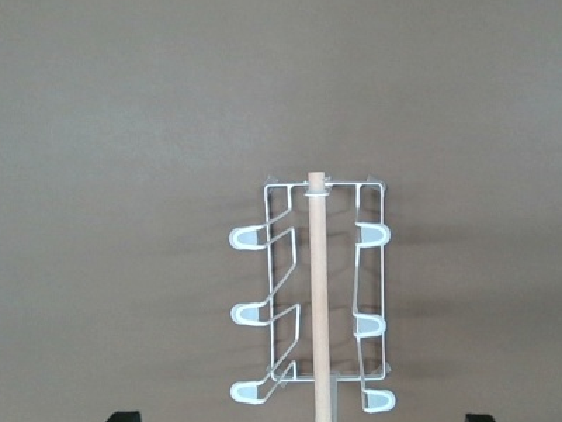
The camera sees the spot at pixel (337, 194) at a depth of 61.0 centimetres.
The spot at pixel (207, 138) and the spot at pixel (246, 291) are 17.9 centimetres apart.
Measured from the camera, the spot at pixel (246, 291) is 63.4 centimetres away.
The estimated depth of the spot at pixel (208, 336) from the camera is 64.4 centimetres.
